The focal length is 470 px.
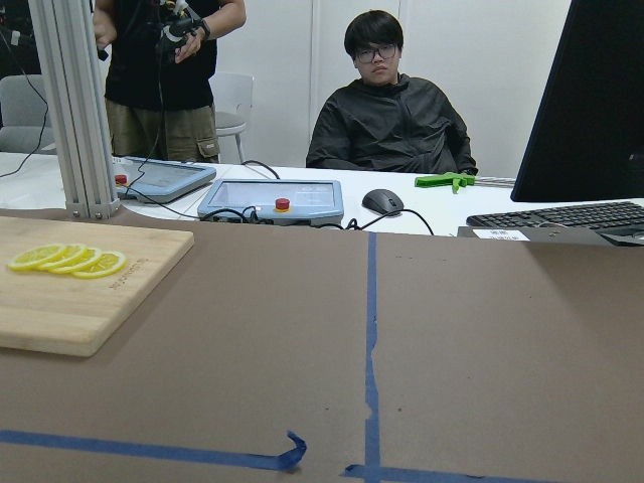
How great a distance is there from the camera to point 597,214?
0.99 metres

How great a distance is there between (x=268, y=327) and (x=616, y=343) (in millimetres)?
329

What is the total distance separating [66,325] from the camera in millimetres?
405

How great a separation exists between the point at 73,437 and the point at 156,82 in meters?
1.48

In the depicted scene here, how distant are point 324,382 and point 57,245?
1.175 feet

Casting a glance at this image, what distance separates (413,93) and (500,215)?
849 mm

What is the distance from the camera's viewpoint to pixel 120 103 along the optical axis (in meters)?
1.62

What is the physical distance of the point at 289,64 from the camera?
2.39 m

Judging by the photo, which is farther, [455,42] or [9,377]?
[455,42]

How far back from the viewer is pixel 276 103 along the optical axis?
2472mm

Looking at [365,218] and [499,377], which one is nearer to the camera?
[499,377]

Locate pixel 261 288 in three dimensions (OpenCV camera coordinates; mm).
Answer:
(-68, 53, 511)

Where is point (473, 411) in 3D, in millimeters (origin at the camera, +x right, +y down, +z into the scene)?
(114, 130, 353)

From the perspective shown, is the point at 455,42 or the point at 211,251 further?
the point at 455,42

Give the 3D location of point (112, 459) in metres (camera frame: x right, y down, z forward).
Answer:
(-0.138, 0.144, 0.304)

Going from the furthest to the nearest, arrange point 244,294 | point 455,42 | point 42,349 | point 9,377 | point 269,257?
1. point 455,42
2. point 269,257
3. point 244,294
4. point 42,349
5. point 9,377

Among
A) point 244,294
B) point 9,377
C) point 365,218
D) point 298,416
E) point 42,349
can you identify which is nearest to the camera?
point 298,416

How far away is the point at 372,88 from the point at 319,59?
32.37 inches

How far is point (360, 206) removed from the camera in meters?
1.05

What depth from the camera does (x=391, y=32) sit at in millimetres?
1600

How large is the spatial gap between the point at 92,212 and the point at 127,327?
0.922 ft

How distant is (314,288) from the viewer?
0.52 metres

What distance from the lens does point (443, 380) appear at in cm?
38.4
